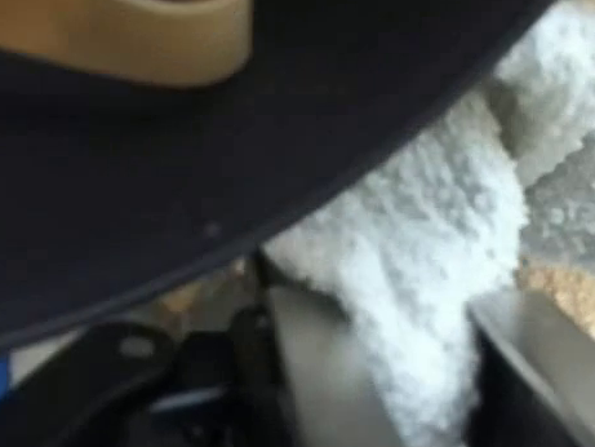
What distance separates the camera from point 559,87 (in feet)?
0.403

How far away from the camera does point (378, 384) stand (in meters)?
0.116

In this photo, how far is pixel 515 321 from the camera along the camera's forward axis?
12.3 cm

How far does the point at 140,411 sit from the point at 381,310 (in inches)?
1.22

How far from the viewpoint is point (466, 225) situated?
0.122 meters

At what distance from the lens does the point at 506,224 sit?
12.3 centimetres

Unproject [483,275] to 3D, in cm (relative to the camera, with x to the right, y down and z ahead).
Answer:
(2.2, 0.6, 12.1)

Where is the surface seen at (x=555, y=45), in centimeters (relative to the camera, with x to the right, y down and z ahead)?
(3.2, -2.2, 12.1)

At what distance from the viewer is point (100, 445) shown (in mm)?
104

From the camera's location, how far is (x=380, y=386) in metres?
0.117

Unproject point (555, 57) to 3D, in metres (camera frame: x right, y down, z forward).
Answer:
(0.032, -0.021, 0.121)

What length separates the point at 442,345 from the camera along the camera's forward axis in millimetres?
119

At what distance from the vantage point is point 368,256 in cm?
11.8
